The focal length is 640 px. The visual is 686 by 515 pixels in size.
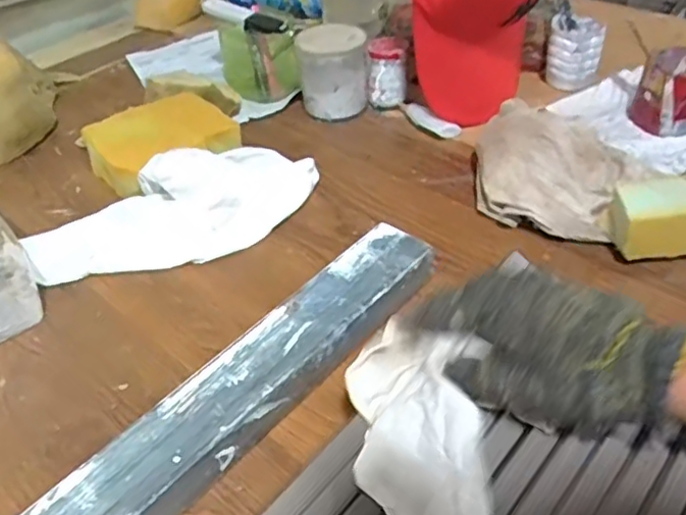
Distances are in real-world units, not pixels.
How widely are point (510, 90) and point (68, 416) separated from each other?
1.907 ft

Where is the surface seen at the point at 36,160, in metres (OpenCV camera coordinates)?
(-0.375, -0.118, 0.780)

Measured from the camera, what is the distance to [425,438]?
1.201 ft

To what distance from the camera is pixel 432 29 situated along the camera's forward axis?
2.242 ft

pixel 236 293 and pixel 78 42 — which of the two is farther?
pixel 78 42

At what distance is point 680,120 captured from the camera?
712mm

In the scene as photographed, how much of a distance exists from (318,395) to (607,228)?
307 mm

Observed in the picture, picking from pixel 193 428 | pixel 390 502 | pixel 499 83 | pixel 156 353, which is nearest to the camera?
pixel 390 502

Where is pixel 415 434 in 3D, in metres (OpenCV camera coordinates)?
(0.041, 0.102, 0.370)

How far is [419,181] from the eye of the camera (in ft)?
2.269

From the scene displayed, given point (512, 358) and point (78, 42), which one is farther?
point (78, 42)

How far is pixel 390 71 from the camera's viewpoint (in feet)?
2.548

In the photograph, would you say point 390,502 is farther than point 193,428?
No

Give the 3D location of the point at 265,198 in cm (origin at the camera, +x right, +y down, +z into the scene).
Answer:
(-7.7, -5.9, 63.8)

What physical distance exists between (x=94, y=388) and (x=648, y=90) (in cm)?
65.3

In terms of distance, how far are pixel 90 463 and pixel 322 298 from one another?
0.666 ft

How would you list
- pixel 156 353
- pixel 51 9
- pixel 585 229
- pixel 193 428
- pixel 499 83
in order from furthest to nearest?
1. pixel 51 9
2. pixel 499 83
3. pixel 585 229
4. pixel 156 353
5. pixel 193 428

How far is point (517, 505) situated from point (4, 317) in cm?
42.2

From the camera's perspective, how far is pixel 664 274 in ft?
1.831

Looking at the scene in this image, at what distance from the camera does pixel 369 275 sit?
0.525 m

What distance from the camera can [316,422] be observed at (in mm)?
465

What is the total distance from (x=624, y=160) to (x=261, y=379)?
1.422 ft

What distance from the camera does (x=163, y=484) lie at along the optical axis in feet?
1.302
